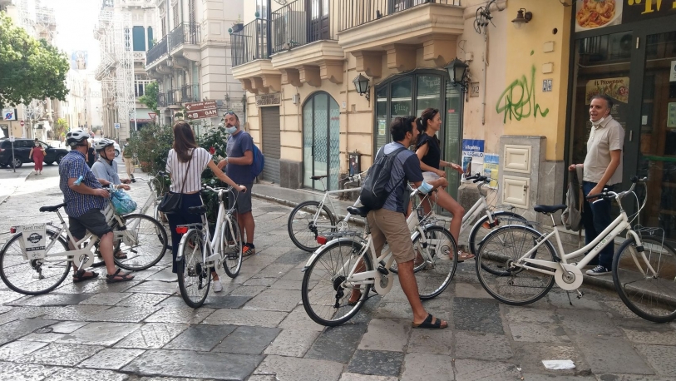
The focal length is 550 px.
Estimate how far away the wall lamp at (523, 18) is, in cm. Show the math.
Opposite edges: (526, 10), (516, 28)
Physical span ≈ 29.5 cm
Span in pixels = √((526 − 516)² + (28 − 10)²) = 21 px
Distance from the camera = focal length × physical span / span in pixels = 550 × 29.5 / 21 = 772.6 cm
